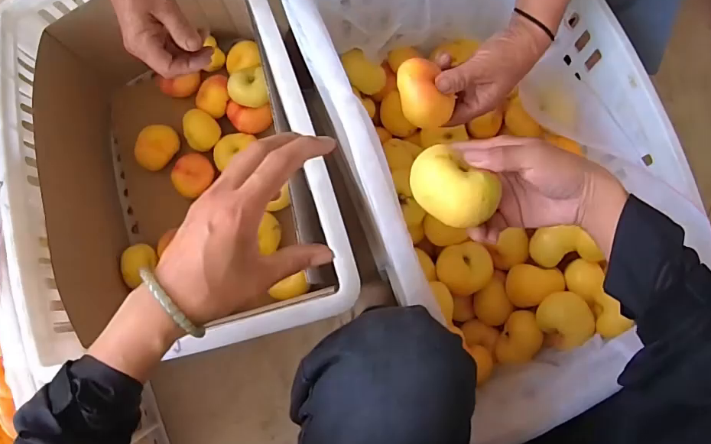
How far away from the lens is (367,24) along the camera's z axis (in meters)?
0.55

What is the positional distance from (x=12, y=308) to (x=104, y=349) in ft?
0.79

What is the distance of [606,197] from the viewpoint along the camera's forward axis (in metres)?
0.32

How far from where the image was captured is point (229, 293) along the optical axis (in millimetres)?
274

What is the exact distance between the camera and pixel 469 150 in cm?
34.5

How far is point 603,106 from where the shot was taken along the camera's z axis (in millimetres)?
511

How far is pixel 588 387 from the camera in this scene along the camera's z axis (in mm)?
369

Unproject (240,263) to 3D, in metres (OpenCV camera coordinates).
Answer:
(-0.068, 0.024, 0.273)

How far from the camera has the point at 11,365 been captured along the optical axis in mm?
403

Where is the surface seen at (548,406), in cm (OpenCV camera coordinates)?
(18.0, 16.0, 37.5)

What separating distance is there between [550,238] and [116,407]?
48.8cm

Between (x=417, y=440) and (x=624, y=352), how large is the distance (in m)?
0.26

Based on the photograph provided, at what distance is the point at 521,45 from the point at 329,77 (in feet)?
0.66

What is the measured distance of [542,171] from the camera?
0.33 m

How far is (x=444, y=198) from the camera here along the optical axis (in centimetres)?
33.3

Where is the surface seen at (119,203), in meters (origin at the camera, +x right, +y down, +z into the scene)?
(-0.385, -0.033, 0.703)

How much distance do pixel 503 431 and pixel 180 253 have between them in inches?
12.03
